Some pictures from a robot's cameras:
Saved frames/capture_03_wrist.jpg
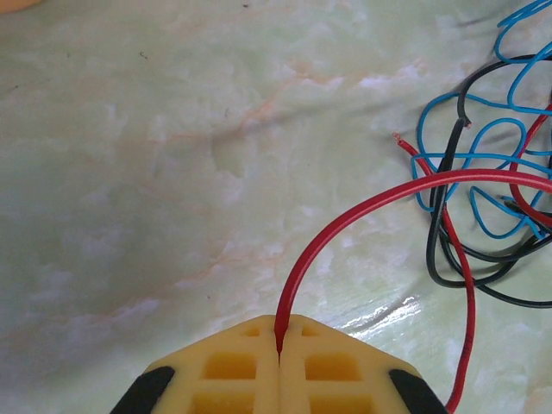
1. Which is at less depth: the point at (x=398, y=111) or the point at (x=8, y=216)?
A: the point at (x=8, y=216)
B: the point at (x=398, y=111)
A
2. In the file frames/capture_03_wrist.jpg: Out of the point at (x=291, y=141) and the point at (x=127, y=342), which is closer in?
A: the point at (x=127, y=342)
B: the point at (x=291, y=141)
A
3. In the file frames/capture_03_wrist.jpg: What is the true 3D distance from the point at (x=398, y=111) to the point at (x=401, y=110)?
2 millimeters.
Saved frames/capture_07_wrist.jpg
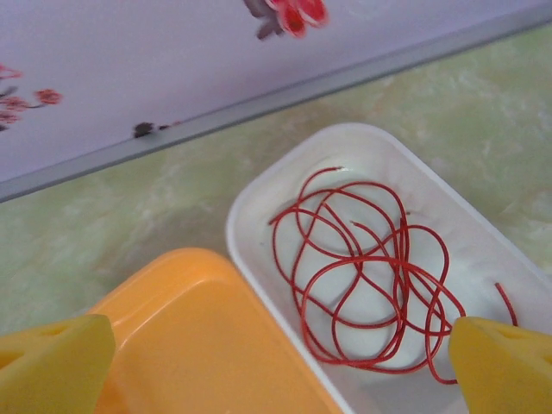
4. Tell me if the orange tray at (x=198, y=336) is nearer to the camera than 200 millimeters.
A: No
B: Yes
A
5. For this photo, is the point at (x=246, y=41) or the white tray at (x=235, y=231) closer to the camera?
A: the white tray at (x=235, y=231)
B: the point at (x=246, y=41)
A
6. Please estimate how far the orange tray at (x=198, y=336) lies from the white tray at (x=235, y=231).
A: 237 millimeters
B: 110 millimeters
B
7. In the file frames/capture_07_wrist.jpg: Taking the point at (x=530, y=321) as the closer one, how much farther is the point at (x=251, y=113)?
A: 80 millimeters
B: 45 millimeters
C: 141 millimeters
C
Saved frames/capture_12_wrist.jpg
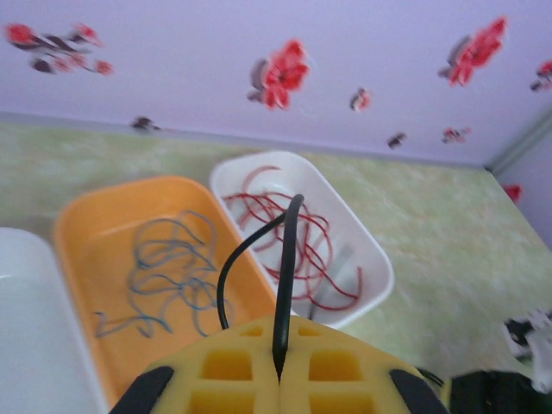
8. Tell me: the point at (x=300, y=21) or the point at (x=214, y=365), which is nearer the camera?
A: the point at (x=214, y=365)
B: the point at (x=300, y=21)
A
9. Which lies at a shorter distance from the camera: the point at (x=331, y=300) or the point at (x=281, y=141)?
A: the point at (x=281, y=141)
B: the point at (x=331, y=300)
B
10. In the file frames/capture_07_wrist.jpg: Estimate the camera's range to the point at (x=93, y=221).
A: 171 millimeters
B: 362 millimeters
B
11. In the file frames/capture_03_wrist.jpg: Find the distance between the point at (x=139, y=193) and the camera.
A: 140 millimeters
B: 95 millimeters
A
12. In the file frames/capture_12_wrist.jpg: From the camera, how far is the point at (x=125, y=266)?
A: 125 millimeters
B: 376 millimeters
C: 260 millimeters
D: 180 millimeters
B
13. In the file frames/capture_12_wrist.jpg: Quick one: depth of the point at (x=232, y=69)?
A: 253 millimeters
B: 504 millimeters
B
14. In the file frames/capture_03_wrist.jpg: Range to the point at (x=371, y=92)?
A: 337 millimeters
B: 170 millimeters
B
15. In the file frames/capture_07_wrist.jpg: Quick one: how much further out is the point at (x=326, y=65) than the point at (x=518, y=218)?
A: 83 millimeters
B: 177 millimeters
A
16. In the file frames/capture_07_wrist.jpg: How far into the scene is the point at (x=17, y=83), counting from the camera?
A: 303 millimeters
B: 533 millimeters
A
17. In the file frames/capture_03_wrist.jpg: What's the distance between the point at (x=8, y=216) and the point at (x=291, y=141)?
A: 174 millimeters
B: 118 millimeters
B
